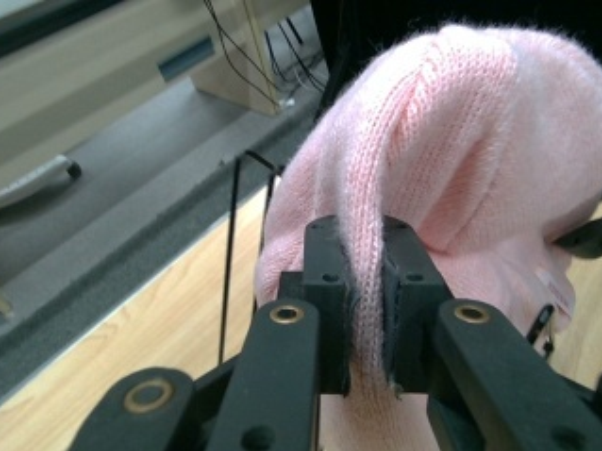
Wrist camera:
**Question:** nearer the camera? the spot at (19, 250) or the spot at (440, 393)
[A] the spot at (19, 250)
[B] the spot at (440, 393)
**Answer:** B

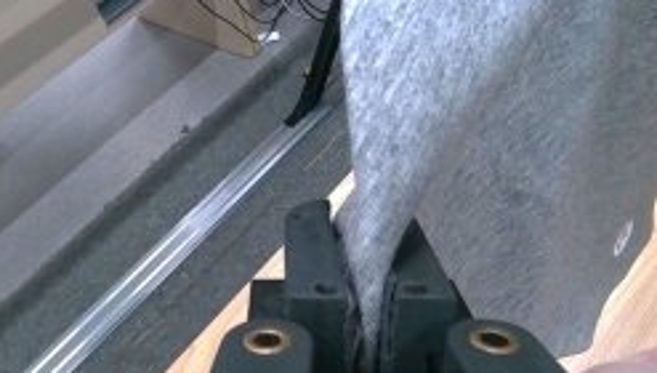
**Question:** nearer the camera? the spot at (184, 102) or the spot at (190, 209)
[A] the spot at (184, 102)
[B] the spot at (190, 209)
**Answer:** B

